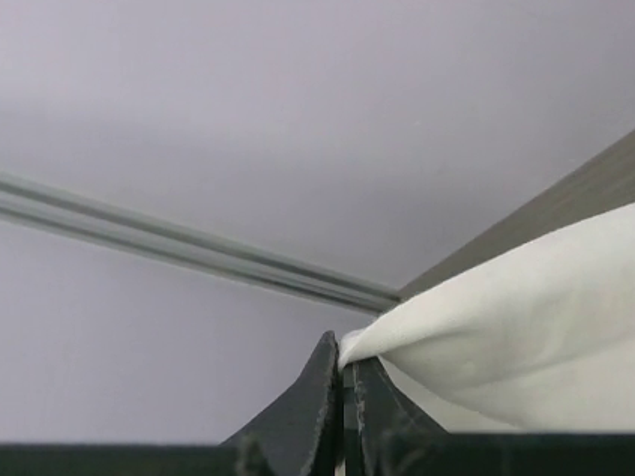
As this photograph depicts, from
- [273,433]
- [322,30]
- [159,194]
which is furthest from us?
[159,194]

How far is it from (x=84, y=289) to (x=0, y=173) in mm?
122

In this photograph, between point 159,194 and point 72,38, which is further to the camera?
point 159,194

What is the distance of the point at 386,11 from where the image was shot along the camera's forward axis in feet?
1.347

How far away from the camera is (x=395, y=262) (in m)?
0.684

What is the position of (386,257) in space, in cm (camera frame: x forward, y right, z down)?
(67.4, 8.0, 2.3)

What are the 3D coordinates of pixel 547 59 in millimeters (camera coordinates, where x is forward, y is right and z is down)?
(444, 175, -136)

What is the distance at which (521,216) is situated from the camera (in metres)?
0.595

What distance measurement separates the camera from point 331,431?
3.42 inches

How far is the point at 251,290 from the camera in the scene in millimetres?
645

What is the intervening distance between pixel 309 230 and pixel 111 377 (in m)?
0.238

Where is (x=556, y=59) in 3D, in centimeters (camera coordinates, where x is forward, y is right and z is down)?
(44.4, 18.2, -13.6)

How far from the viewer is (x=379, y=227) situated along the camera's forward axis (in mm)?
624

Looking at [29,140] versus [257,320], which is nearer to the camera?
[29,140]

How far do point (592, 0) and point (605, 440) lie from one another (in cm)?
44.5

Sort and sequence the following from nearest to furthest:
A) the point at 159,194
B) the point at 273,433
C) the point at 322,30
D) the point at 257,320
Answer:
the point at 273,433, the point at 322,30, the point at 159,194, the point at 257,320

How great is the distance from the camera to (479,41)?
0.431 meters

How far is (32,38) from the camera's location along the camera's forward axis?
0.427 m

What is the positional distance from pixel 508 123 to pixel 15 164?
0.427 m

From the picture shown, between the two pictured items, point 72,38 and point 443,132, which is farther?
point 443,132

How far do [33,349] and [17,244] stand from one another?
99 millimetres

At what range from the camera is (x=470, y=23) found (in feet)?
1.374

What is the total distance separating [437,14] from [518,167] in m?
0.194
